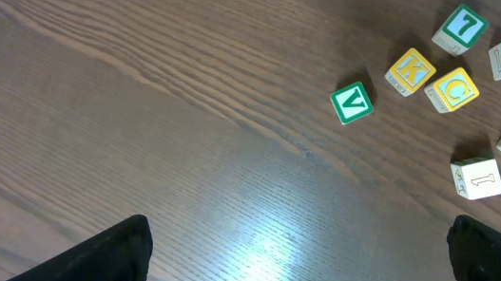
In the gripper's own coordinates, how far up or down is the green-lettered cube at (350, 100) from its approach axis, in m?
Move 0.031 meters down.
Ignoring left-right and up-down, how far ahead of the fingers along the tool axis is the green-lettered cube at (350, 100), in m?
Approximately 0.191 meters.
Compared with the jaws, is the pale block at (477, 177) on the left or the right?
Right, judging by the image.
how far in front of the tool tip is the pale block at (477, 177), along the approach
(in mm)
It's 147 millimeters.
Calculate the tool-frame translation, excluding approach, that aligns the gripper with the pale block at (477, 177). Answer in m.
Shift 0.156 meters to the right and 0.085 meters down.
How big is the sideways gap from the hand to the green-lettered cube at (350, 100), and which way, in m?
Something like 0.049 meters to the right.
